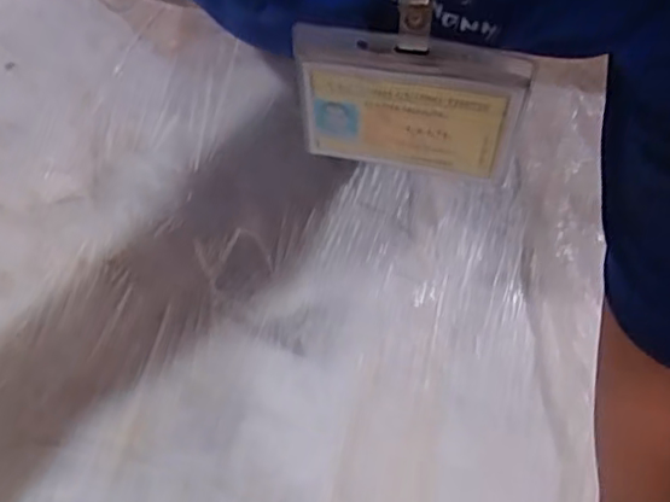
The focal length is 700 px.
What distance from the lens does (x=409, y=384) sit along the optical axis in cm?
48.5

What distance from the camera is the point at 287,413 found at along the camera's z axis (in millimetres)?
470

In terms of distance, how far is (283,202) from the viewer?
0.55 meters

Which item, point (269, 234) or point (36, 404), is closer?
point (36, 404)

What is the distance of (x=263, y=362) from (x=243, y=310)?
42 mm

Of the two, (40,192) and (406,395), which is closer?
(406,395)

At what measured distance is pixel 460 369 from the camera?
49.2 cm

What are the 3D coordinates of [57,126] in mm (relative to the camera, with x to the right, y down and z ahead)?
(-232, -104, 586)

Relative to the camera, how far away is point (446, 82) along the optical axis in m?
0.29

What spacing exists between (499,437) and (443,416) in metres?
0.04

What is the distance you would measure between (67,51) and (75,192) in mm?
170

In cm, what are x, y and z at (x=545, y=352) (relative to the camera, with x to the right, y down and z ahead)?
(14.9, 7.2, 49.7)

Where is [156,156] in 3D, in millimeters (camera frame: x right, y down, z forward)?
(-146, -78, 575)

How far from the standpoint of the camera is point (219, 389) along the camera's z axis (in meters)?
0.47

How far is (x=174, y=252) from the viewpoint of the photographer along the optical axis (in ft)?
1.72

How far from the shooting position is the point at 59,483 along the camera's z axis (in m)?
0.43

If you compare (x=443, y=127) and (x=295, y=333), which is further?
(x=295, y=333)

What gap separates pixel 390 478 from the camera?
1.478 ft

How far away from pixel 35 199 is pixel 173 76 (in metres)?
0.17

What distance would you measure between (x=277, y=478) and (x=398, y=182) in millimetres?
255

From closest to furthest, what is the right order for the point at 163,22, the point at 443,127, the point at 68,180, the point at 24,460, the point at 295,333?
the point at 443,127
the point at 24,460
the point at 295,333
the point at 68,180
the point at 163,22

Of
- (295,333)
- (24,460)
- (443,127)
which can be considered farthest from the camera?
(295,333)

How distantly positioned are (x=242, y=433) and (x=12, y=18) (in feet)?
1.46
